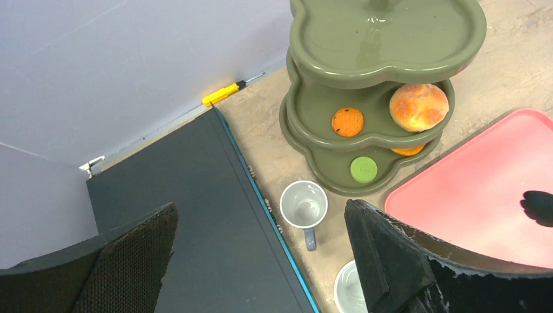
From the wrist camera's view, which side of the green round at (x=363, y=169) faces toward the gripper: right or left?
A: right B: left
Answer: B
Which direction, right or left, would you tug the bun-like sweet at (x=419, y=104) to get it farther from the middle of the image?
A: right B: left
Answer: A
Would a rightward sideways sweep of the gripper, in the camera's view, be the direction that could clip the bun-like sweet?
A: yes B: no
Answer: A
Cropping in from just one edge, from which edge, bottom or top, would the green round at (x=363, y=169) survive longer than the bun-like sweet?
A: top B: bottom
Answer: A
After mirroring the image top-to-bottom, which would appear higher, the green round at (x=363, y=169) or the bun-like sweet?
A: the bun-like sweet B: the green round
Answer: B
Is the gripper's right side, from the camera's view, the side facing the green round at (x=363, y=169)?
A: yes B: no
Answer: A
